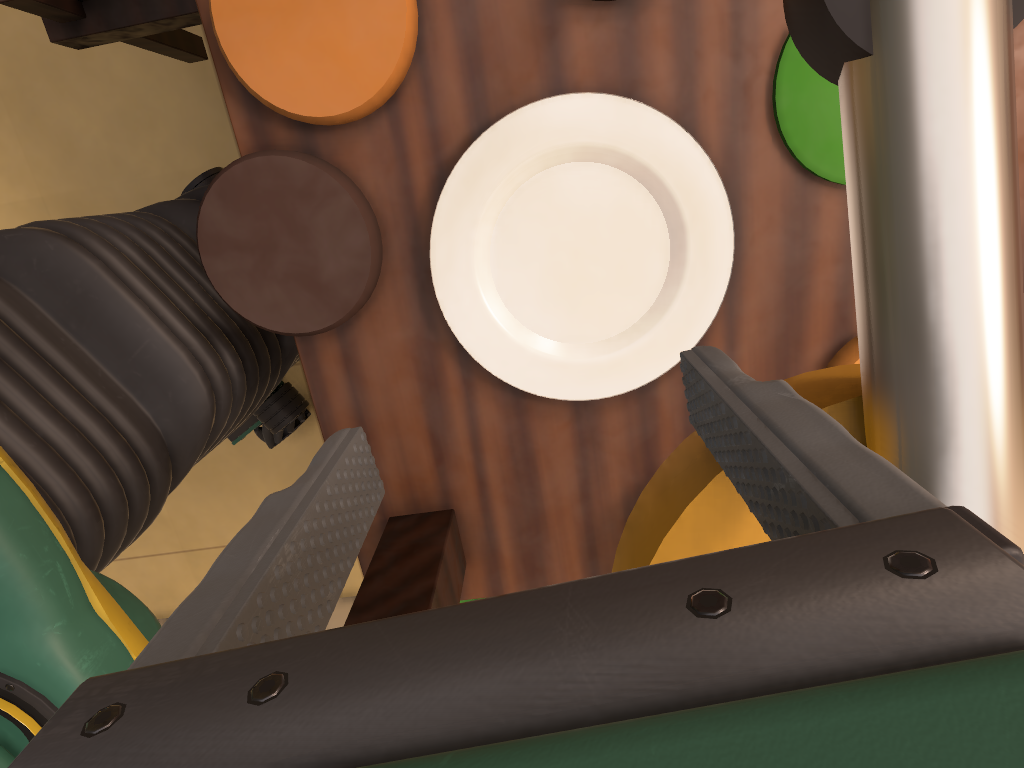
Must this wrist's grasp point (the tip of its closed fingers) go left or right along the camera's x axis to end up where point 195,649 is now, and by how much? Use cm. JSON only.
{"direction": "left", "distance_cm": 5.5}

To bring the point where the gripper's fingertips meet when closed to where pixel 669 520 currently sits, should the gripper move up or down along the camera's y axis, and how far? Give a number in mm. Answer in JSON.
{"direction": "down", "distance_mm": 25}

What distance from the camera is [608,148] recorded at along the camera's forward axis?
1.621ft

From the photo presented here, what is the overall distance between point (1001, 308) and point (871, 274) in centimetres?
2.5

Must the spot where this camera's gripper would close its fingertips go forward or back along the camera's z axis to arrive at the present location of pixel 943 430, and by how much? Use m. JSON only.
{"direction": "back", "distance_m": 0.053}

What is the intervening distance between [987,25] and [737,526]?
0.121 m

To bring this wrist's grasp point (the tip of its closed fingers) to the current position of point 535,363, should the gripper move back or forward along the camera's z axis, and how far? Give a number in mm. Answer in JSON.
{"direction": "forward", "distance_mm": 370}

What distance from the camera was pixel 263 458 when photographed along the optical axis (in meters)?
1.488

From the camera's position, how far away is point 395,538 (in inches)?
23.27

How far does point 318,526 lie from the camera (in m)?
0.141

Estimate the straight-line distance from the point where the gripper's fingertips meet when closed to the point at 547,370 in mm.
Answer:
373

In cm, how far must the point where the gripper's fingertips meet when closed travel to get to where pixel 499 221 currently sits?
37.2

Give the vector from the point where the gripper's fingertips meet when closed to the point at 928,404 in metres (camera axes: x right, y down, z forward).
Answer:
(0.087, -0.008, -0.052)

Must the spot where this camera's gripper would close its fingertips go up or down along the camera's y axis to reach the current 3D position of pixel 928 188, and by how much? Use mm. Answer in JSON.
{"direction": "up", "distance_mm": 53}

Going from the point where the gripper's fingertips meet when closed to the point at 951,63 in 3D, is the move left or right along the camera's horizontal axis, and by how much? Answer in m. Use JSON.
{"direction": "right", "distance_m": 0.083}

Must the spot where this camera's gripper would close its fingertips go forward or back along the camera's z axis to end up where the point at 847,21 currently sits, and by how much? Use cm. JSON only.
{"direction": "back", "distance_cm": 5.8}

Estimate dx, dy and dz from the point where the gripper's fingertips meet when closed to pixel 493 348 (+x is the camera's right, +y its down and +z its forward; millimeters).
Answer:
(-21, -45, 366)

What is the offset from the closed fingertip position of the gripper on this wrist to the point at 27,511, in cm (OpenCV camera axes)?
(-30.6, 6.7, 19.3)

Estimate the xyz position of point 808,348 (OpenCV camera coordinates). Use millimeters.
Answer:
(273, -33, 557)

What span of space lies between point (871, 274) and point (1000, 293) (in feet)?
0.079
